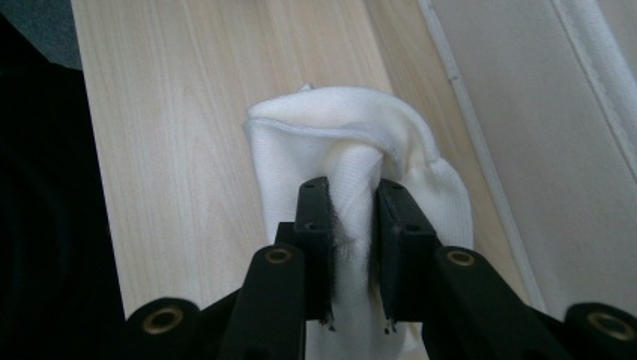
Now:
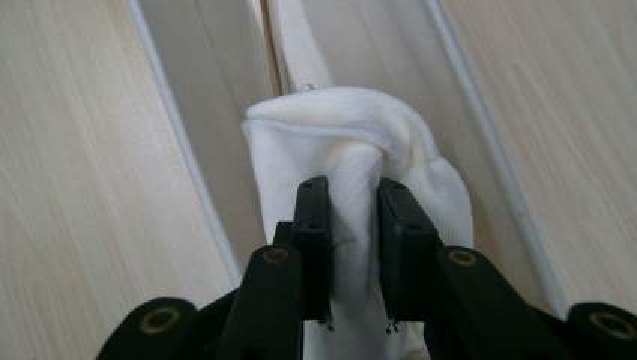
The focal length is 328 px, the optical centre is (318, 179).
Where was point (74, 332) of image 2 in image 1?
hidden
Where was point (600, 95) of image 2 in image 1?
out of view
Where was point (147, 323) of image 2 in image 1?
on the gripper
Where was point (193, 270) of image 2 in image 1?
hidden
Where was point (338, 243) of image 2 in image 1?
moved
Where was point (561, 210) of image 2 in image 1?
out of view
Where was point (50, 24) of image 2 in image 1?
[281, 19]
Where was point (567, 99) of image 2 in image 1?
out of view
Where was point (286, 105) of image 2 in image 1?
moved
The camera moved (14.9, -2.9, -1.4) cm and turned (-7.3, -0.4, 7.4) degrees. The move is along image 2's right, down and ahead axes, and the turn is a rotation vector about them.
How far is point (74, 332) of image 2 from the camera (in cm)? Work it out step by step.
Match in image 1: hidden, so can't triangulate
Depth by eye ~ 21.9 cm
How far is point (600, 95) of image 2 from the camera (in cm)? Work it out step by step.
Match in image 1: out of view, so can't triangulate
Depth by eye ~ 20.8 cm
